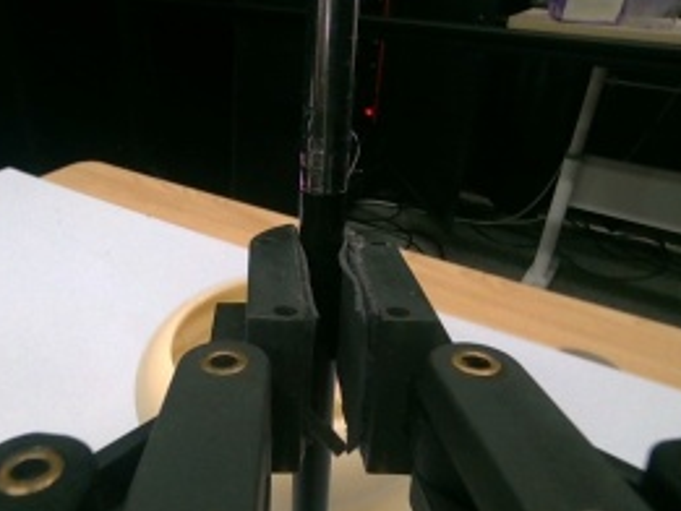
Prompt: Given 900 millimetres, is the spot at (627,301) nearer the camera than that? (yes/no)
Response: no

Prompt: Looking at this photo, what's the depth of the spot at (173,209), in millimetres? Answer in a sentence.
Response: The z-distance from the camera to the spot at (173,209) is 528 millimetres.

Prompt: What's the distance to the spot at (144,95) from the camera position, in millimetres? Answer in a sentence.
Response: Along the camera's viewing axis, the spot at (144,95) is 1408 millimetres out.

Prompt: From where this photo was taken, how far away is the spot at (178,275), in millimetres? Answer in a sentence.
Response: From the viewpoint of this photo, the spot at (178,275) is 395 millimetres away.

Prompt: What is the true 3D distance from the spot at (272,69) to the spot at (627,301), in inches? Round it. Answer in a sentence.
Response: Between the spot at (272,69) and the spot at (627,301), the distance is 45 inches.

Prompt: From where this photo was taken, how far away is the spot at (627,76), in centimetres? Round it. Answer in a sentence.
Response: Relative to the camera, the spot at (627,76) sits at a depth of 144 centimetres.

